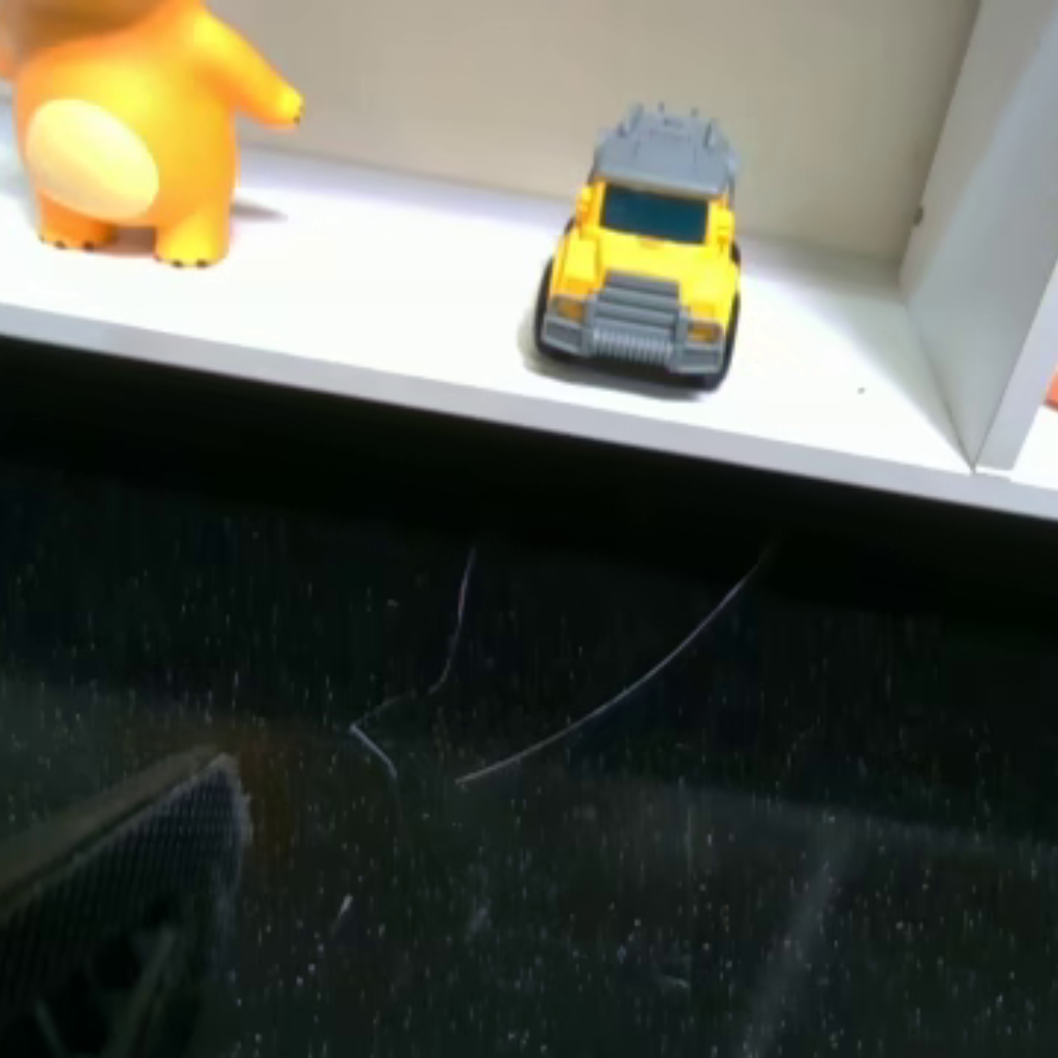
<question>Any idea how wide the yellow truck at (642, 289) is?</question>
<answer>5.3 centimetres</answer>
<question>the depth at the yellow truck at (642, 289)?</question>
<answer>28.2 centimetres</answer>
